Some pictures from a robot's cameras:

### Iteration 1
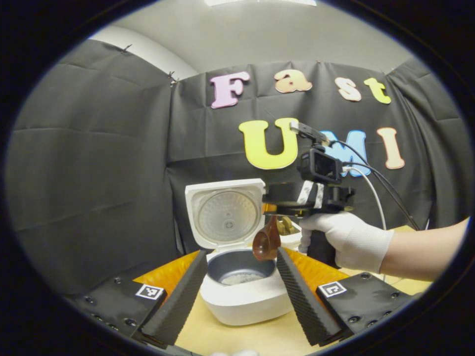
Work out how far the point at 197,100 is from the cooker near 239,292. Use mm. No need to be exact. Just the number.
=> 1200
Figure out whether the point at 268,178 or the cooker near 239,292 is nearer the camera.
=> cooker near 239,292
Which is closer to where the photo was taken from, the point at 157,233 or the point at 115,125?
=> point at 115,125
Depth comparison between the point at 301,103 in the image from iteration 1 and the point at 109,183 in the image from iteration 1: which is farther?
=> point at 301,103 in the image from iteration 1
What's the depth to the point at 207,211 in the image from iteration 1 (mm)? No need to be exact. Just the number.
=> 465

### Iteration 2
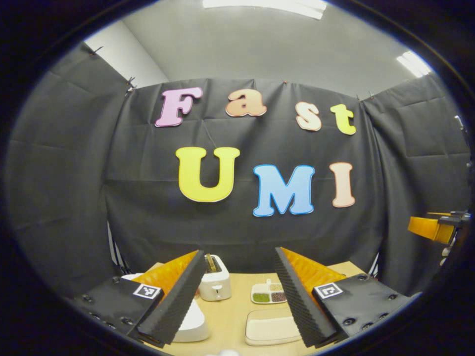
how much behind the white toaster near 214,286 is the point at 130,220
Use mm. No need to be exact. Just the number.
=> 302
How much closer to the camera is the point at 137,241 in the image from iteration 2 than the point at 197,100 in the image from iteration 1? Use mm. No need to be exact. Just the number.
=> 241
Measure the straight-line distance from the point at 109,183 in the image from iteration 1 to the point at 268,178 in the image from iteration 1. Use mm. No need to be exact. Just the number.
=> 846
